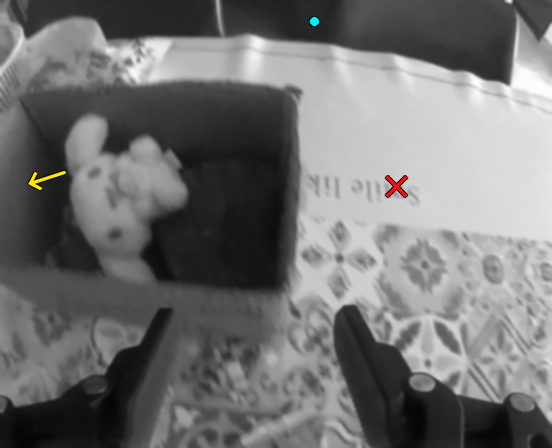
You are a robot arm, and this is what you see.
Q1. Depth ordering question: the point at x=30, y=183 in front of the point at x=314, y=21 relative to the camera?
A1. yes

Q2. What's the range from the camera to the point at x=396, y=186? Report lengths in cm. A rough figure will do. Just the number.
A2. 38

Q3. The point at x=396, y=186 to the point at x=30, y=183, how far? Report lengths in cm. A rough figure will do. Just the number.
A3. 38

